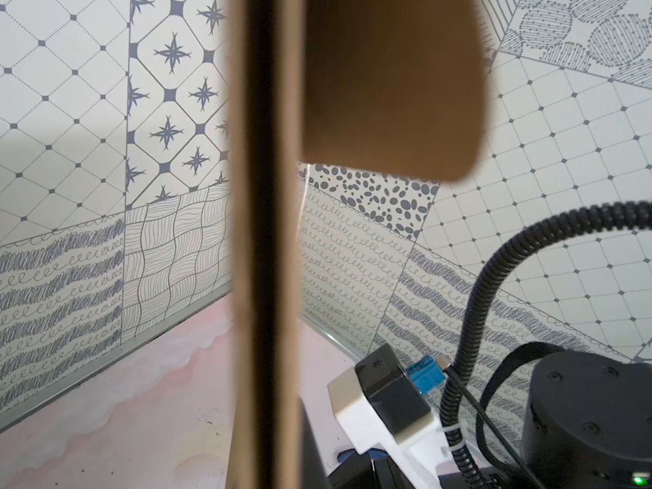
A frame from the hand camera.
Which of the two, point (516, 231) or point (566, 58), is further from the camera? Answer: point (516, 231)
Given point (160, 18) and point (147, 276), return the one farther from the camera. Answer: point (147, 276)
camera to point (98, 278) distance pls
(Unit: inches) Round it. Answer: approximately 22 inches
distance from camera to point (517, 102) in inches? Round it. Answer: approximately 23 inches
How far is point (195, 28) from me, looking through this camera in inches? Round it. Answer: approximately 19 inches
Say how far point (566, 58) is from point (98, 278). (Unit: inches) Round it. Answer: approximately 30 inches
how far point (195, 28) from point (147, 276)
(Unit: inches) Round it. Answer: approximately 16 inches
